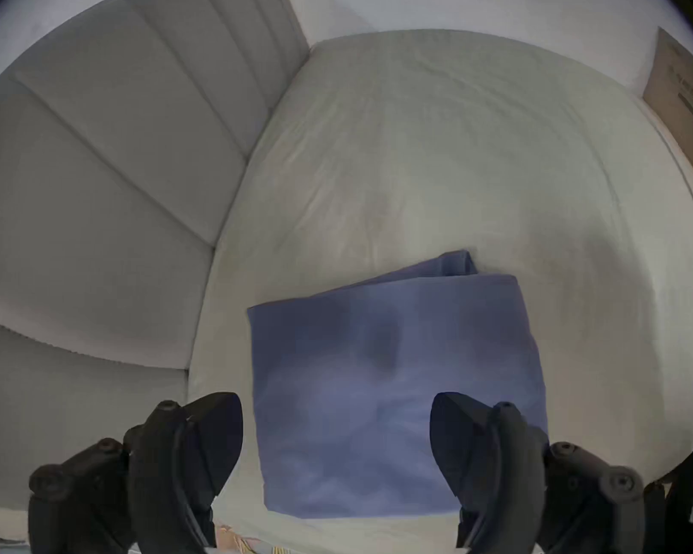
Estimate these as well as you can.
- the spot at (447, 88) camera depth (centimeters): 30.6
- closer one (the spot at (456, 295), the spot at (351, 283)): spot at (456, 295)
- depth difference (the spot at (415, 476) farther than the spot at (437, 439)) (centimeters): 6.2
